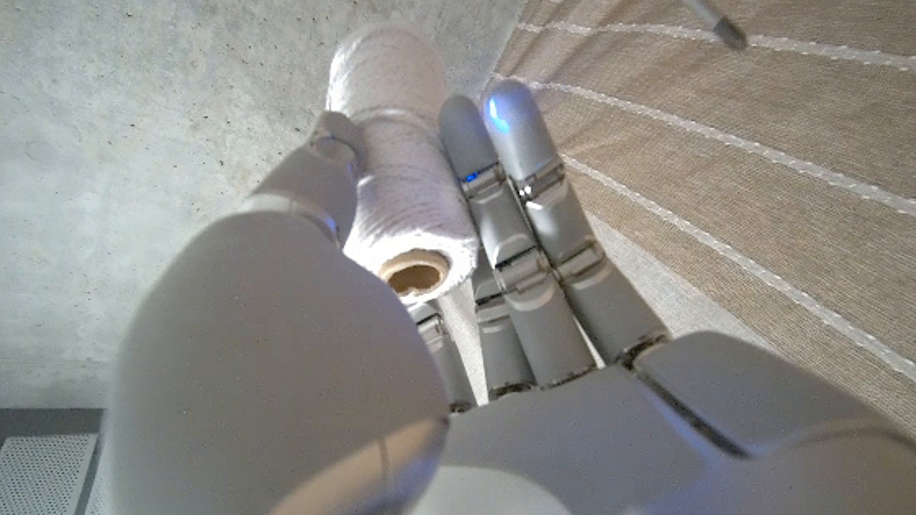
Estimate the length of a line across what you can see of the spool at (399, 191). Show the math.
Physical span ≈ 10.8 cm
Endpoints: (366, 31), (423, 300)
Span in the image = √((423 - 366)² + (300 - 31)²) = 275 px
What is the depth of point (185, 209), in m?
0.882
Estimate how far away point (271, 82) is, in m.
0.800
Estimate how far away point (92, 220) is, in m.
0.823
